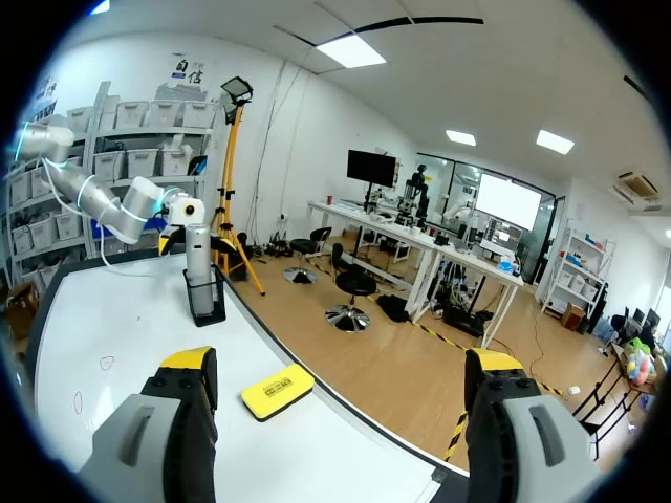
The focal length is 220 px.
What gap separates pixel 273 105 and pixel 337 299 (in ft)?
8.135

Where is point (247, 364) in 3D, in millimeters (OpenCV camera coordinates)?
(-159, 184, 322)

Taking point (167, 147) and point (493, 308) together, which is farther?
point (493, 308)

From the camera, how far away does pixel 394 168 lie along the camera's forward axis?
86.85 inches

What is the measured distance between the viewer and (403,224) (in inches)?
98.53

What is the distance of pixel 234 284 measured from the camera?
1.932 m

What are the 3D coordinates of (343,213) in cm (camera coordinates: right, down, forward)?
(2.4, -43.2, 217.7)

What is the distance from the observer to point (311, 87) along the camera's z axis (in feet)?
8.208

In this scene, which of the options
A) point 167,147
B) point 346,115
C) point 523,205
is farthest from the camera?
point 346,115

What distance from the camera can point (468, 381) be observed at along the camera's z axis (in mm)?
75

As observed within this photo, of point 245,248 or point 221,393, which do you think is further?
point 245,248

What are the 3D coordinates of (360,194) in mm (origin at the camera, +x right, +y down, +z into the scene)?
(369, -1199, 4143)

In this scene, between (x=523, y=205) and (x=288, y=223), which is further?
(x=288, y=223)

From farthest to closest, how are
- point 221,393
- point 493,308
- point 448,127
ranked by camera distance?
point 448,127 > point 493,308 > point 221,393

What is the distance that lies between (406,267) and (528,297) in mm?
2678

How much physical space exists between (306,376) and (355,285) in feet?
4.300

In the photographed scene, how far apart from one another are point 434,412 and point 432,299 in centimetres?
138.9

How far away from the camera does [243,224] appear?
259.2 cm

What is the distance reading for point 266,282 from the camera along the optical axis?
211.1 cm

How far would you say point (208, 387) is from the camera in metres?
0.066

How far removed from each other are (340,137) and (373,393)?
3.524 m

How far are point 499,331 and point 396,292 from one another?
1.329 metres

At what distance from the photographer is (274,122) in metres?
2.356
